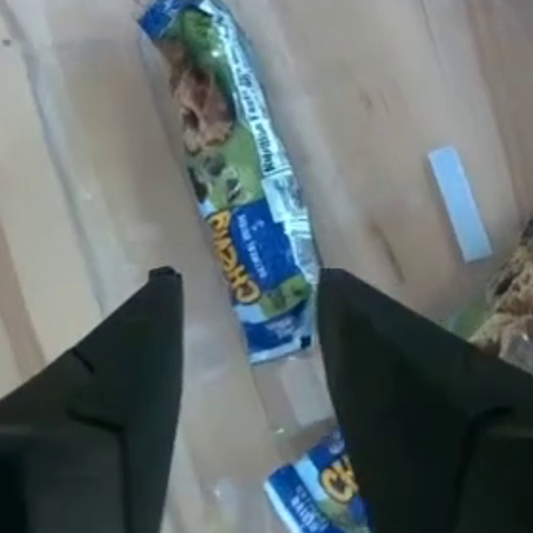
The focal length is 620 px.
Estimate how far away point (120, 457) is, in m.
0.056
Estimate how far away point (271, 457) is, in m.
0.216
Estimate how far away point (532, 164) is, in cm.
20.2
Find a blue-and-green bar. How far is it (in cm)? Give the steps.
Pixel: (227, 210)
Edge pixels: (191, 180), (285, 149)
Apparent size = sqrt((285 - 191)**2 + (180 - 149)**2) = 99 px
True size ~ 3.3 cm
Distance from the camera = focal length * true size / apparent size = 620 * 3.3 / 99 = 20.7 cm
